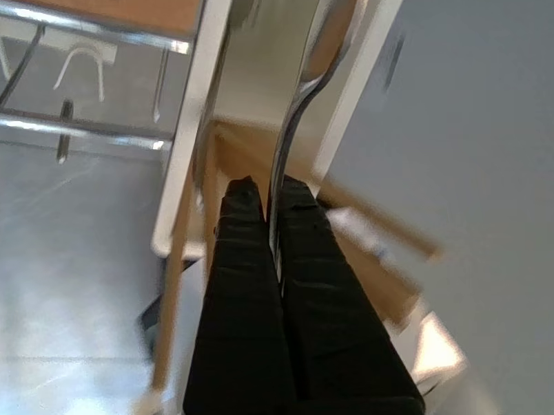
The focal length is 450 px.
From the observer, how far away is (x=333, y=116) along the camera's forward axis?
0.741ft

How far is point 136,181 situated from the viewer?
0.855 meters

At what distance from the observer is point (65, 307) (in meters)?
1.002

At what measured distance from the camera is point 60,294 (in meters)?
0.980

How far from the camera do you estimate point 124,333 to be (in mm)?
1098

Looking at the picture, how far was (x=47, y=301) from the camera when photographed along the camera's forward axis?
3.223 feet

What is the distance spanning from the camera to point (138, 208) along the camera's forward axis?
0.893 m

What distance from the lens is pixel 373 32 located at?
0.207 meters

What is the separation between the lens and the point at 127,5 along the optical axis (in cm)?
16.9
